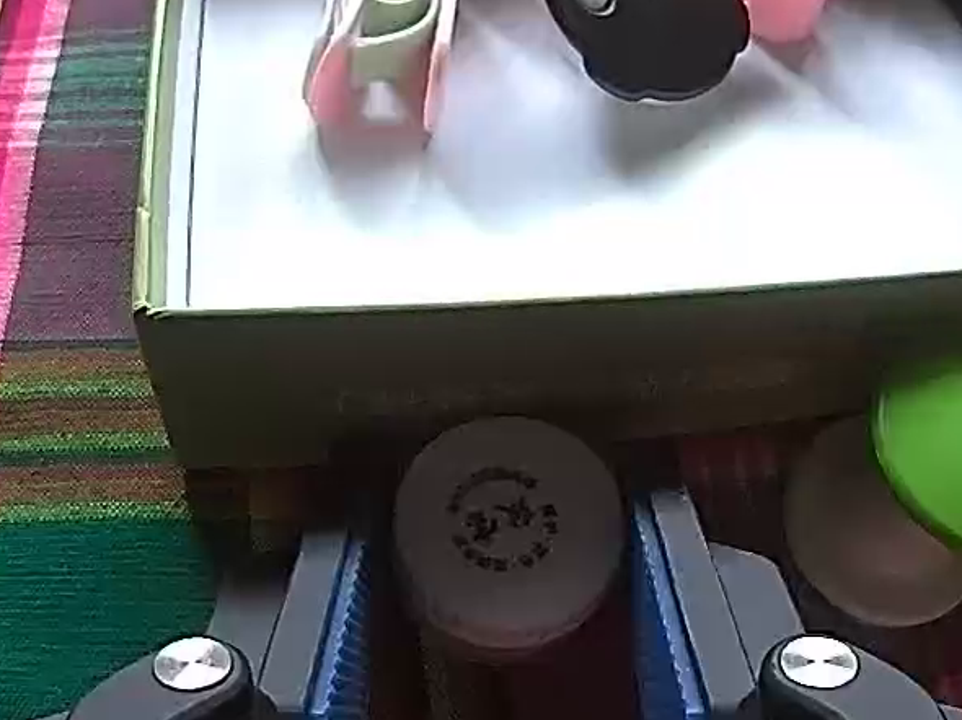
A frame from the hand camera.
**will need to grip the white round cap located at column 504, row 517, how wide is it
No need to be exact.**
3 cm.

